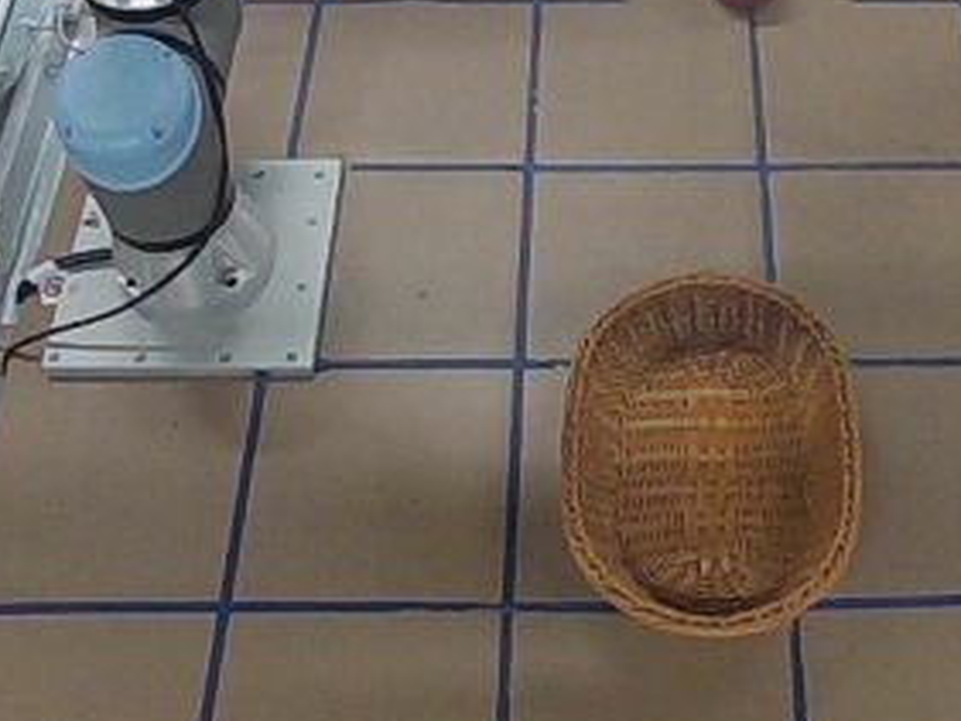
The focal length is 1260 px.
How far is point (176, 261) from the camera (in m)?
1.138
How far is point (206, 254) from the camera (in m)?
1.137
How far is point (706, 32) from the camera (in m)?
1.402
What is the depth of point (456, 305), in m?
1.217
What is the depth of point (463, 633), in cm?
105.4
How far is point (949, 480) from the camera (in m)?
1.118
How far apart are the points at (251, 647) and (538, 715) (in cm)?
24.9
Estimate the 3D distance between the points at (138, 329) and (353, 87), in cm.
36.0
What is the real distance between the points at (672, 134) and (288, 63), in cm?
42.6
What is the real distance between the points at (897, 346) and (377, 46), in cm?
66.2
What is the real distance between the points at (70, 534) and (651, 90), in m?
0.729
